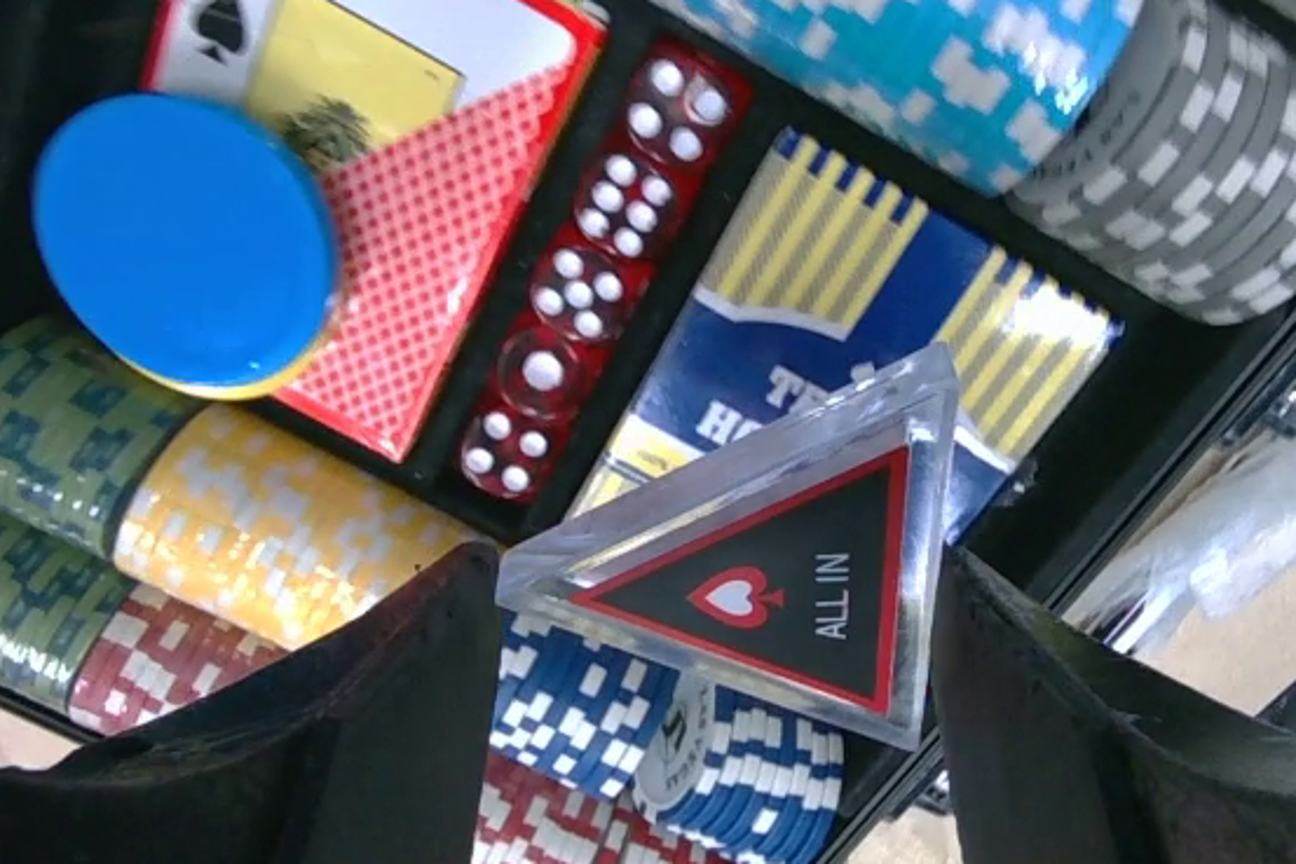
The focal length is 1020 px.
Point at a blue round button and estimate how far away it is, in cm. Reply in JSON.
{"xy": [179, 209], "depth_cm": 16.3}
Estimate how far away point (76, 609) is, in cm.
20.0
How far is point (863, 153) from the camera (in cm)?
16.4
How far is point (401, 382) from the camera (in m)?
0.186
